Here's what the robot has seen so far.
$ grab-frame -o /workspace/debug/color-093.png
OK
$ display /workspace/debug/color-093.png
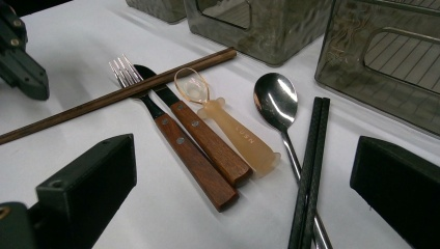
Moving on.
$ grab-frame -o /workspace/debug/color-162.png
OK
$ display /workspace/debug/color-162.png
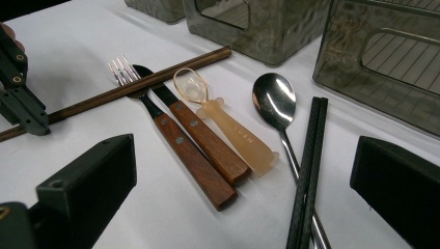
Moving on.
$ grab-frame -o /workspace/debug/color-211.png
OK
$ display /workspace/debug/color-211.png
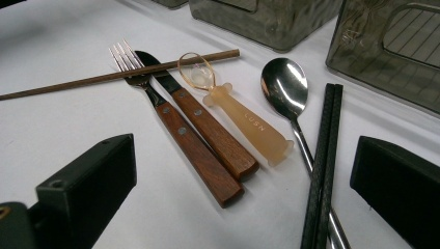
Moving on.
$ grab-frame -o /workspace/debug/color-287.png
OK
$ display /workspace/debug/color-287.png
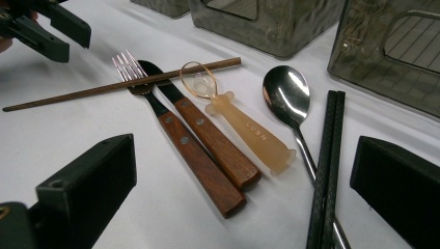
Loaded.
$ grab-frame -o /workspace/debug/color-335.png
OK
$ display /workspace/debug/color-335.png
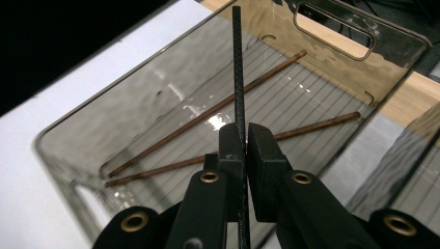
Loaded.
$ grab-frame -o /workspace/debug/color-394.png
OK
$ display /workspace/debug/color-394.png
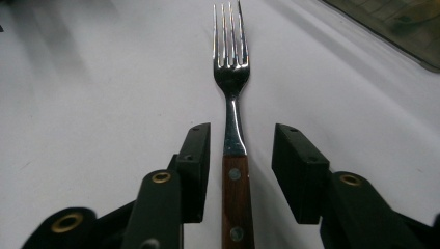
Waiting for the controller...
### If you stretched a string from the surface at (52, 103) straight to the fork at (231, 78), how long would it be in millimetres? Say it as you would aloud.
one hundred thirty-one millimetres

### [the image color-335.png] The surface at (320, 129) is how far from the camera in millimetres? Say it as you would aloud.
two hundred nineteen millimetres

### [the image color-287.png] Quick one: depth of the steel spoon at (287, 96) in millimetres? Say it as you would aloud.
one hundred seventy-three millimetres

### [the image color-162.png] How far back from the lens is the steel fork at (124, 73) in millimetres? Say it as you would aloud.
two hundred sixty-two millimetres

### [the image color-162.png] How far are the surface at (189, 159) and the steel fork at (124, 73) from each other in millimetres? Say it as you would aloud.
one hundred sixty millimetres

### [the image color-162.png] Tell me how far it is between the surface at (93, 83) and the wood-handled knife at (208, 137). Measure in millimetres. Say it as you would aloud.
one hundred seventy-two millimetres

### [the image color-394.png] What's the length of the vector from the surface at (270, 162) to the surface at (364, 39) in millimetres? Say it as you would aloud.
one hundred four millimetres

